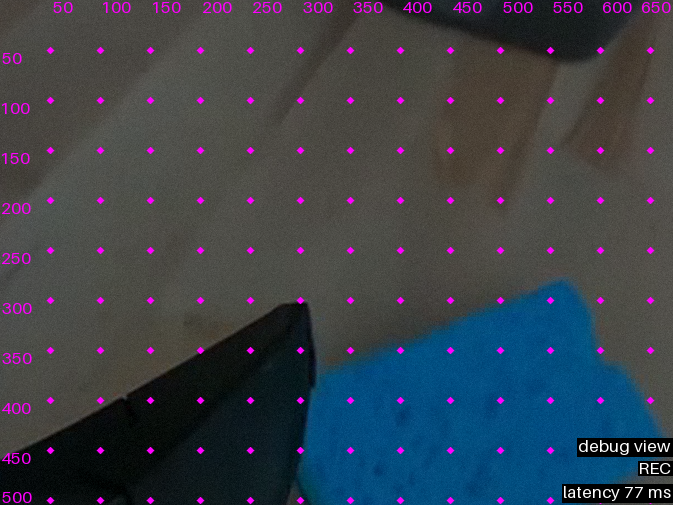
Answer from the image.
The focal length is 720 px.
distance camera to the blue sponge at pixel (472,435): 198 millimeters
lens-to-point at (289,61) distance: 275 millimeters
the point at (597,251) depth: 265 millimeters
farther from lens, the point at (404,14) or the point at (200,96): the point at (404,14)
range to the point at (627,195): 286 millimeters
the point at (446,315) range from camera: 235 millimeters
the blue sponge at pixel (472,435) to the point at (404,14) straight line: 189 millimeters
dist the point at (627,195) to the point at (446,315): 109 millimeters
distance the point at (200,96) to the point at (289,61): 39 millimeters
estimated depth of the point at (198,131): 248 millimeters
